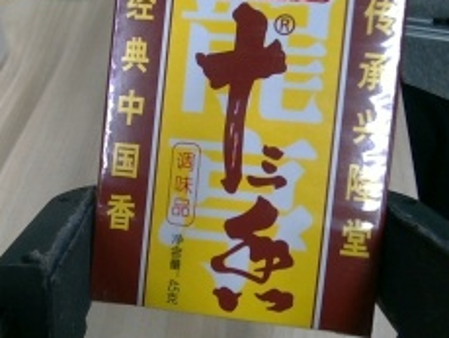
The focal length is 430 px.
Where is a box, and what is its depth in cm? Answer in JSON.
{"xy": [254, 57], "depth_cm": 8.7}
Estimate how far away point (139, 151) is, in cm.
9.0
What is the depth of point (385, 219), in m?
0.086
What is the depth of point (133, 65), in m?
0.090
